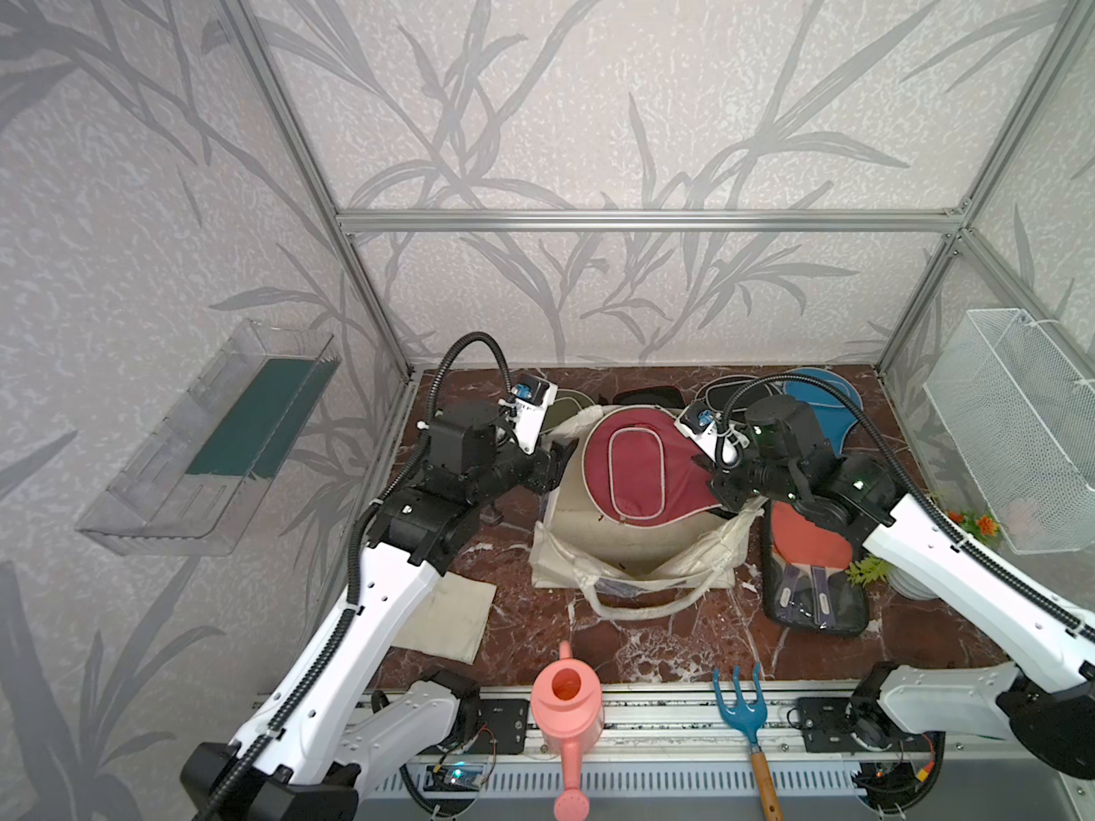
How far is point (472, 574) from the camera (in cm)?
90.7
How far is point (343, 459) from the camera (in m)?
1.028
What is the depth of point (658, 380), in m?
1.218
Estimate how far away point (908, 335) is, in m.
1.160
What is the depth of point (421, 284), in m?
1.090
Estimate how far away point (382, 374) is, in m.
1.199
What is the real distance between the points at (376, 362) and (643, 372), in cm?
62.4
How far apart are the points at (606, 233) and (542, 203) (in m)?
0.136
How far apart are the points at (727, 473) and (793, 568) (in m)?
0.370
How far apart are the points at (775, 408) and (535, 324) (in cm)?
76.6
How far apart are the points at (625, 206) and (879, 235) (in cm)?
51.6
